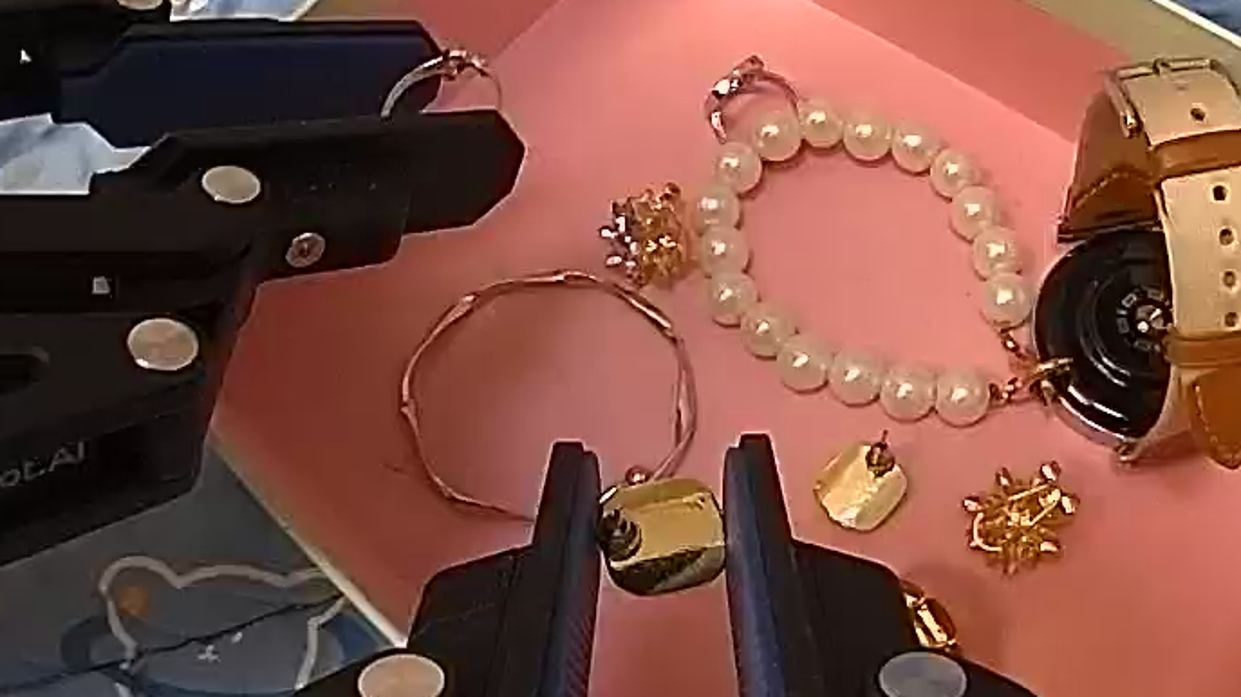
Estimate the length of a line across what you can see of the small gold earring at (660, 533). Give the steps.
Actual size: about 1.3 cm
Edges: (653, 478), (669, 593)
Apparent size = sqrt((669 - 653)^2 + (593 - 478)^2) = 116 px
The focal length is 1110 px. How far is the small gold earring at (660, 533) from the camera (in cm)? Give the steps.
Distance = focal length * actual size / apparent size = 1110 * 1.3 / 116 = 12.4 cm
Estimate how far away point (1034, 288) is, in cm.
19.5
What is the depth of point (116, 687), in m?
0.18
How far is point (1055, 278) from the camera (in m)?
0.19
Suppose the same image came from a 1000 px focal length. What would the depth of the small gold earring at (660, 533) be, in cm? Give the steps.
Distance = focal length * actual size / apparent size = 1000 * 1.3 / 116 = 11.2 cm
